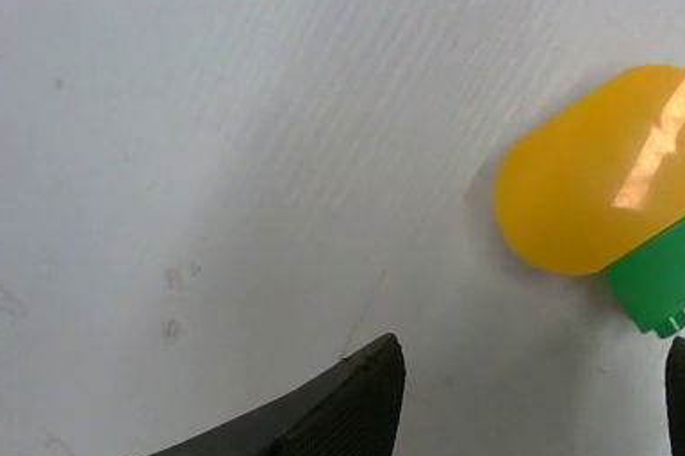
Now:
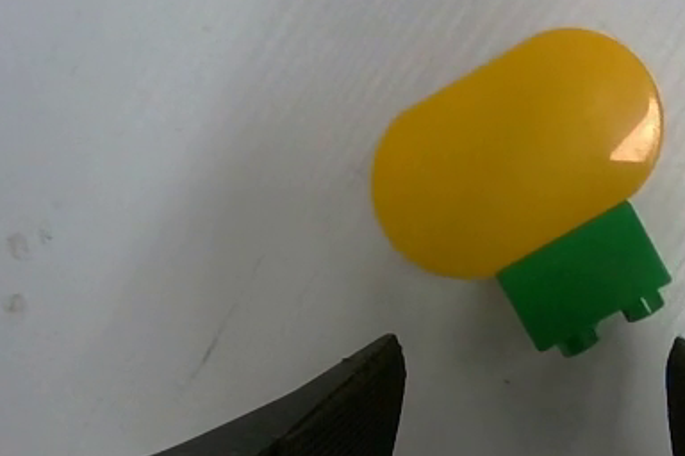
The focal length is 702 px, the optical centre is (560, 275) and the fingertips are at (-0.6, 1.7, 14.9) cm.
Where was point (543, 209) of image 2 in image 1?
[639, 213]
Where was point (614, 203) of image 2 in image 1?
out of view
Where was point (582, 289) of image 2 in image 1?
[673, 280]
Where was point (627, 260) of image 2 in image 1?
out of view
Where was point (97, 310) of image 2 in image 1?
[241, 329]
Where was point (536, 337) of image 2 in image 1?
[638, 322]
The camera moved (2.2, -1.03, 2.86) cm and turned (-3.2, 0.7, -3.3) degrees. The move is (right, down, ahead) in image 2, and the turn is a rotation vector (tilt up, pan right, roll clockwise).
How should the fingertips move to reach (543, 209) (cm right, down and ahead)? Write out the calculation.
In image 1: (639, 213)
Lens distortion: small
With the camera's turn undone = (639, 213) rotated by (3.2, -0.7, 3.3) degrees = (635, 178)
Disparity in x = 635 - 543 = 92 px
Pixels from centre = 635 - 560 = 75 px
Depth = (focal length * move right - pixels from centre * move ahead) / disparity = (702 * 2.2 - 75 * 2.86) / 92 = (1544.4 - 214.5) / 92 = 1329.9 / 92 = 14.5 cm
Right of the camera = (x - centre x) * depth / focal length = (543 - 560) * 14.5 / 702 = -0.4 cm
Down from the camera = (y - centre y) * depth / focal length = (209 - 275) * 14.5 / 702 = -1.4 cm
Offset = (right, down, depth) - fingertips = (-0.4, -1.4, 14.5) - (-0.6, 1.7, 14.9) = (0.2, -3.1, -0.4) cm
Would the fingertips close on that exact spot? no
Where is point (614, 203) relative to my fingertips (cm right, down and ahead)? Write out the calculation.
In image 1: out of view, so can't triangulate
Depth by eye: about 14.4 cm
Right of the camera = (x - centre x) * depth / focal length = (614 - 560) * 14.4 / 702 = 1.1 cm
Down from the camera = (y - centre y) * depth / focal length = (203 - 275) * 14.4 / 702 = -1.5 cm
Offset = (right, down, depth) - fingertips = (1.1, -1.5, 14.4) - (-0.6, 1.7, 14.9) = (1.7, -3.2, -0.5) cm
Would the fingertips close on that exact spot? no
